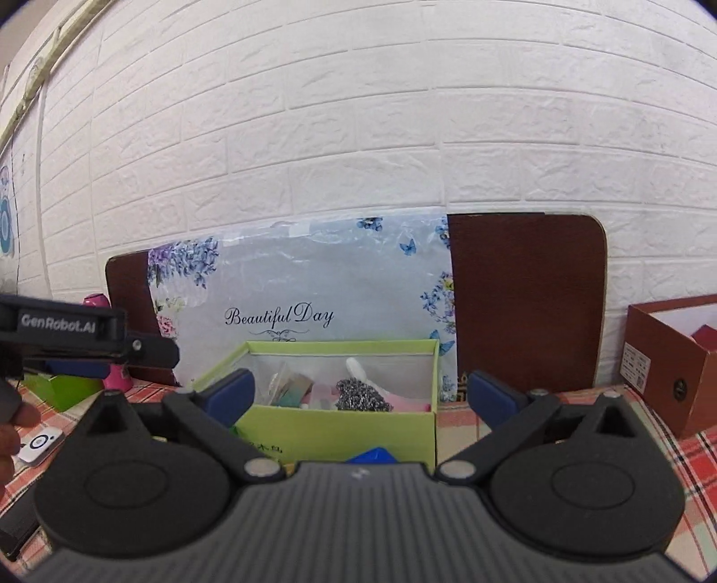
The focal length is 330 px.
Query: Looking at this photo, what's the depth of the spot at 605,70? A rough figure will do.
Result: About 29 centimeters.
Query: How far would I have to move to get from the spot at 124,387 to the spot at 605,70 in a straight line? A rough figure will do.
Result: About 98 centimeters.
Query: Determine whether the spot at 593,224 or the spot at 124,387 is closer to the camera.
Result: The spot at 593,224.
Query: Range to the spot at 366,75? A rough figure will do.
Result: About 38 centimeters.
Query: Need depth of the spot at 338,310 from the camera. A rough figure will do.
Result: About 43 centimeters.
